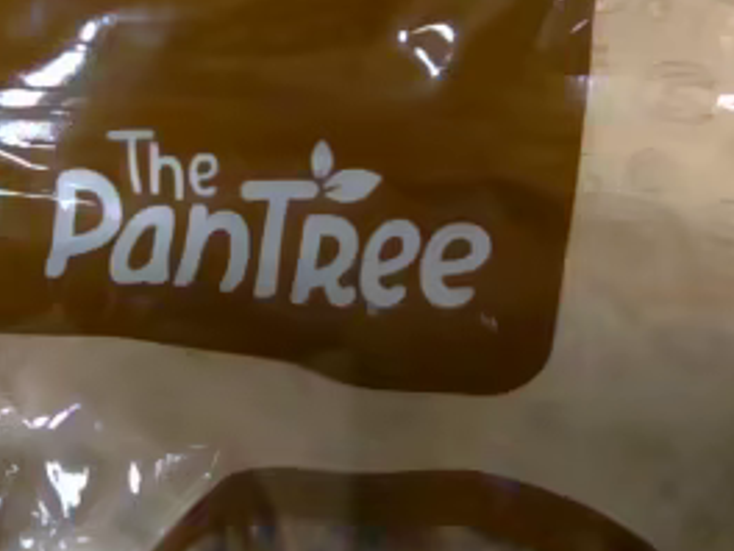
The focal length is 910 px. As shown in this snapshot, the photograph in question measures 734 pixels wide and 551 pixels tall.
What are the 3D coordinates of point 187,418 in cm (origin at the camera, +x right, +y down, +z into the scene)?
(-1.9, 1.5, 10.0)

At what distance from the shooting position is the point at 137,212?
10.9 cm

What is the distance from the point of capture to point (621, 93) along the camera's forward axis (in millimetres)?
113

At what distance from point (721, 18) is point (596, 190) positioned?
0.029 metres

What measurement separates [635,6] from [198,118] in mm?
58

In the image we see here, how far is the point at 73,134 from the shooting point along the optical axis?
0.372 feet

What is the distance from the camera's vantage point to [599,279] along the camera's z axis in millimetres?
106

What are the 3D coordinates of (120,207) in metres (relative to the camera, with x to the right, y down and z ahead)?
(-0.030, -0.008, 0.110)

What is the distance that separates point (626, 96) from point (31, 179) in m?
0.075

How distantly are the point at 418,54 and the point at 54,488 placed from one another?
6.7 centimetres

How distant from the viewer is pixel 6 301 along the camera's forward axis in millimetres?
109

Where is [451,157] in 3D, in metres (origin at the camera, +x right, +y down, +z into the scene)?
(0.010, -0.015, 0.111)

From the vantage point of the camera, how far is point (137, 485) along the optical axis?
0.321ft

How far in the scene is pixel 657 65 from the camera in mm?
114

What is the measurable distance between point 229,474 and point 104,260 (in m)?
0.031

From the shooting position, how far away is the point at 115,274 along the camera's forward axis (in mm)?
109

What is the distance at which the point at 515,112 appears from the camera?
113 mm
